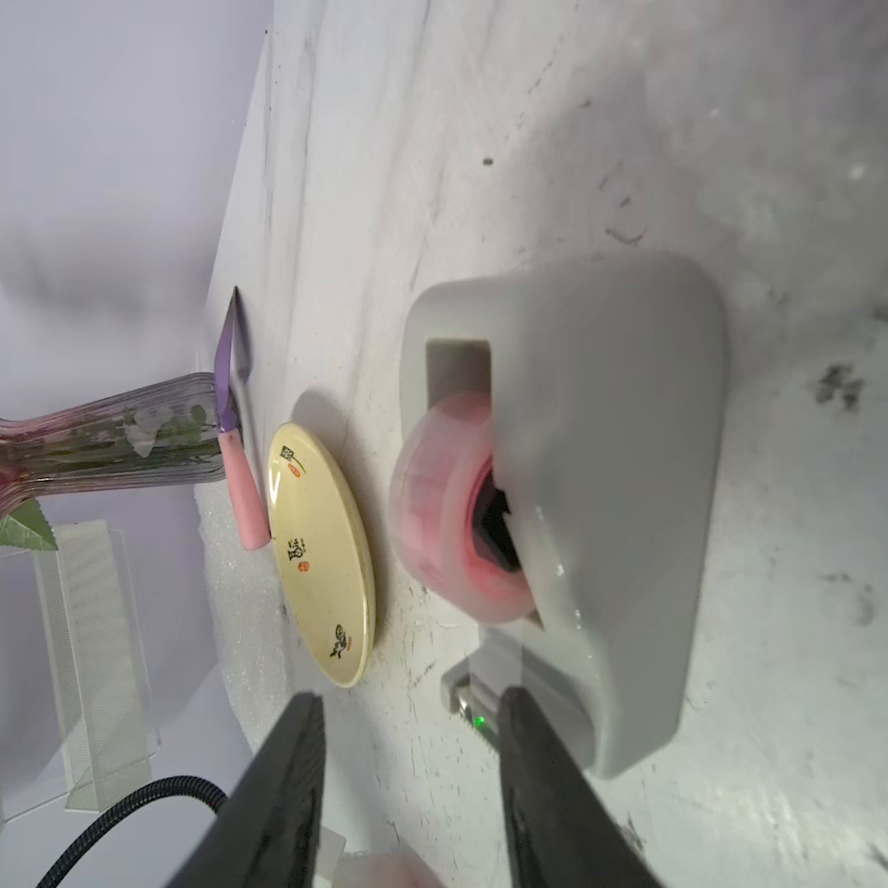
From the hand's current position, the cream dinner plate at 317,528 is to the left.
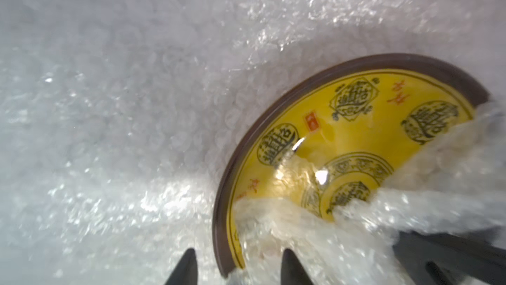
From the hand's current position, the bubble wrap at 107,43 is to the left.
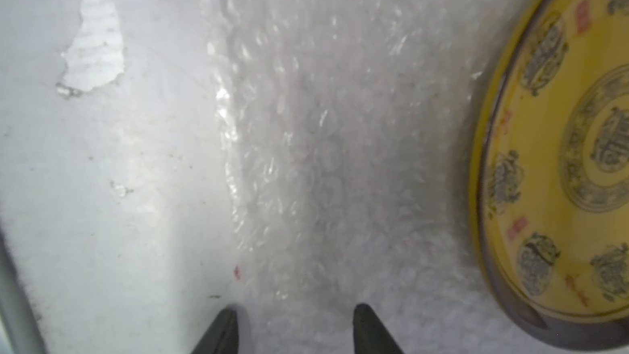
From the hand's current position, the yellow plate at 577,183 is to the right.
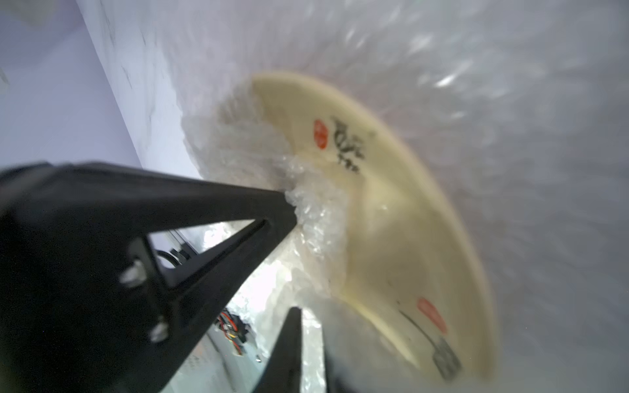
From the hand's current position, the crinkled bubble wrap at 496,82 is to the right.
